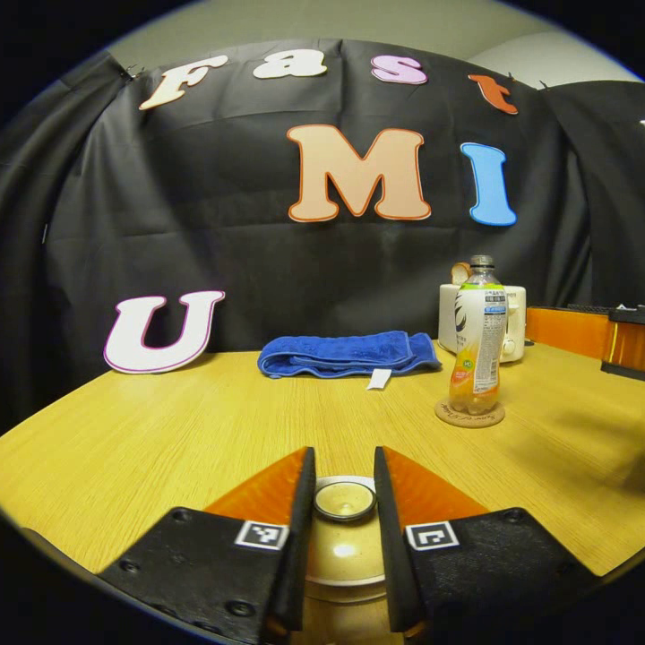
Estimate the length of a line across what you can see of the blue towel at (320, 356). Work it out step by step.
Actual size ≈ 33.6 cm
Opposite edges: (258, 360), (434, 350)
Size in pixels = √((434 − 258)² + (360 − 350)²) = 176 px
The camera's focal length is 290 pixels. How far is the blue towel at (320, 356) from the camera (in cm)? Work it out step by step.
Depth = focal length × actual size / size in pixels = 290 × 33.6 / 176 = 55.4 cm
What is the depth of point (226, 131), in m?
0.54
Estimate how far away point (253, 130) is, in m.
0.54
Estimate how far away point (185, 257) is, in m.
0.63
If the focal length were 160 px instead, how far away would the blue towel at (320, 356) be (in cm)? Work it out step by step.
Depth = focal length × actual size / size in pixels = 160 × 33.6 / 176 = 30.5 cm
